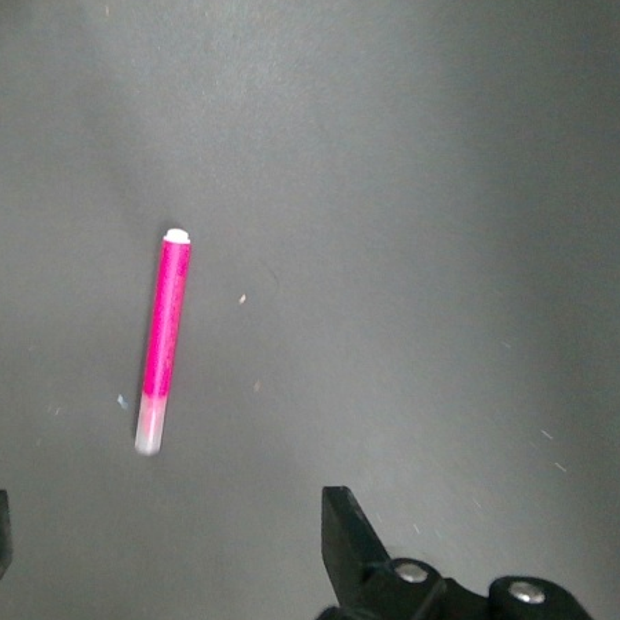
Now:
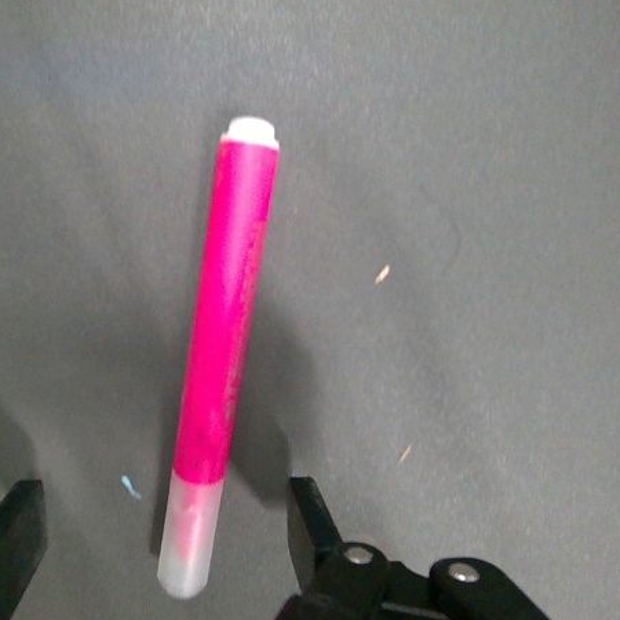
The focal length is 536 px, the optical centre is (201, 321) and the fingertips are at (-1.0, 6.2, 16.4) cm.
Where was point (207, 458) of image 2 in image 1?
[157, 384]
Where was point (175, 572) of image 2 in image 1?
[143, 442]
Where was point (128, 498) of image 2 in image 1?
[121, 408]
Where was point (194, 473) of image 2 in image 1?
[152, 392]
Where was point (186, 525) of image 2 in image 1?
[148, 418]
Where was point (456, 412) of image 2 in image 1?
[282, 365]
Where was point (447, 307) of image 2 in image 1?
[274, 315]
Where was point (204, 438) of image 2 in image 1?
[155, 376]
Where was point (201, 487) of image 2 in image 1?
[155, 398]
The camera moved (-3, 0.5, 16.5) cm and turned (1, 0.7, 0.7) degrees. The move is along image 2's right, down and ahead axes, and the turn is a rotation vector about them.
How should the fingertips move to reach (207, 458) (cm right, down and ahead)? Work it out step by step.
Same point in image 1: (157, 384)
Lens distortion: small
Corrected for the turn = (157, 384) rotated by (-1, -0.7, -0.7) degrees = (151, 394)
Disparity in y = 394 - 458 = -64 px
Pixels from centre = 394 - 321 = 73 px
Depth = (focal length * move down - pixels from centre * move ahead) / disparity = (536 * 0.5 - 73 * 16.5) / (-64) = (268 - 1204.5) / (-64) = -936.5 / (-64) = 14.6 cm
Right of the camera = (x - centre x) * depth / focal length = (207 - 201) * 14.6 / 536 = 0.2 cm
Down from the camera = (y - centre y) * depth / focal length = (458 - 321) * 14.6 / 536 = 3.7 cm
Offset = (right, down, depth) - fingertips = (0.2, 3.7, 14.6) - (-1.0, 6.2, 16.4) = (1.2, -2.5, -1.8) cm
Between the fingers? no
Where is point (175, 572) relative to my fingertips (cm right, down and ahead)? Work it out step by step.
Same point in image 1: (143, 442)
Lens distortion: small
Corrected for the turn = (143, 442) rotated by (-1, -0.7, -0.7) degrees = (138, 453)
Disparity in y = 453 - 572 = -119 px
Pixels from centre = 453 - 321 = 132 px
Depth = (focal length * move down - pixels from centre * move ahead) / disparity = (536 * 0.5 - 132 * 16.5) / (-119) = (268 - 2178) / (-119) = -1910 / (-119) = 16.1 cm
Right of the camera = (x - centre x) * depth / focal length = (175 - 201) * 16.1 / 536 = -0.8 cm
Down from the camera = (y - centre y) * depth / focal length = (572 - 321) * 16.1 / 536 = 7.5 cm
Offset = (right, down, depth) - fingertips = (-0.8, 7.5, 16.1) - (-1.0, 6.2, 16.4) = (0.2, 1.3, -0.3) cm
Between the fingers? maybe
